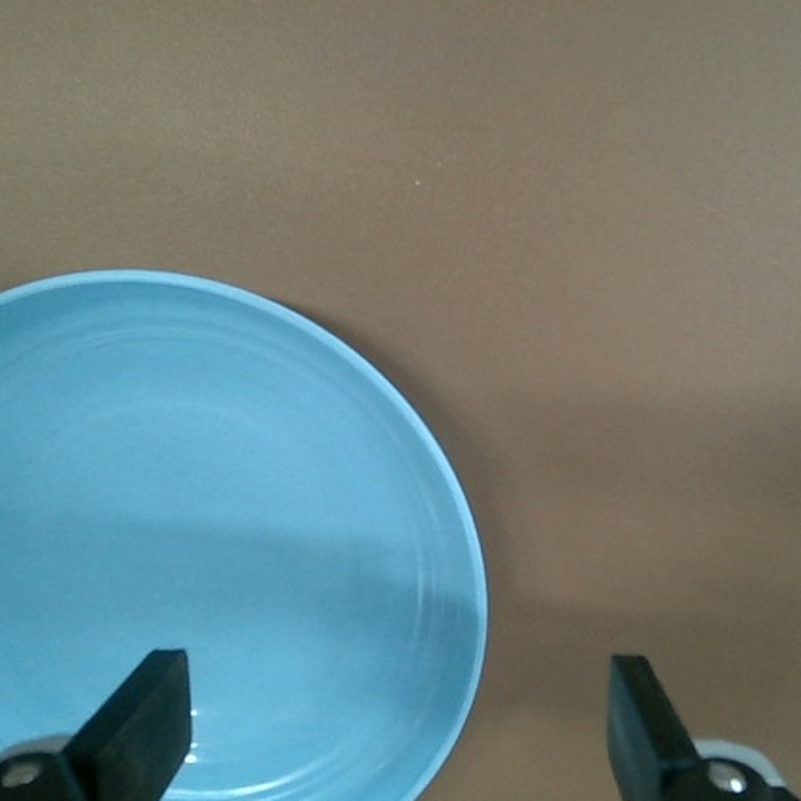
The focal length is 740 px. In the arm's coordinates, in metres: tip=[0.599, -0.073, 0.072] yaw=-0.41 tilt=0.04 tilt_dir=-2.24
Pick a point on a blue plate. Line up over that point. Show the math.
Blue plate: pixel (113, 468)
Where the gripper would land: (420, 564)
Offset right in the picture ≈ -0.095 m
Offset up in the picture ≈ 0.031 m
Picture right, in the arm's axes = (cos(yaw), sin(yaw)) = (cos(-0.41), sin(-0.41)) = (0.917, -0.399)
Picture up, in the arm's axes = (-sin(yaw), cos(yaw)) = (0.399, 0.917)
Move = offset right * picture right + offset up * picture up = -0.095 * (0.917, -0.399) + 0.031 * (0.399, 0.917) = (-0.075, 0.066) m
Goal = tip + move = (0.599, -0.073) + (-0.075, 0.066) = (0.524, -0.007) m
Distance to move = sqrt((-0.075)^2 + 0.066^2) = 0.100 m
Lined up to begin with (within 0.02 m)? 0.100 >= 0.02, so no
